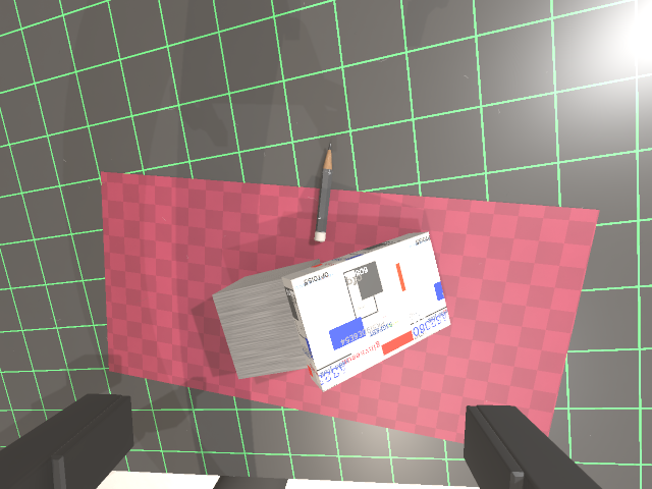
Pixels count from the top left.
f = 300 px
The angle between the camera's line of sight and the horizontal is 77 degrees.
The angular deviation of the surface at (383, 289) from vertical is 55 degrees.
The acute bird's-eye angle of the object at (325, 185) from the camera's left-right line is 84 degrees.
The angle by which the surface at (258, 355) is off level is 0 degrees.
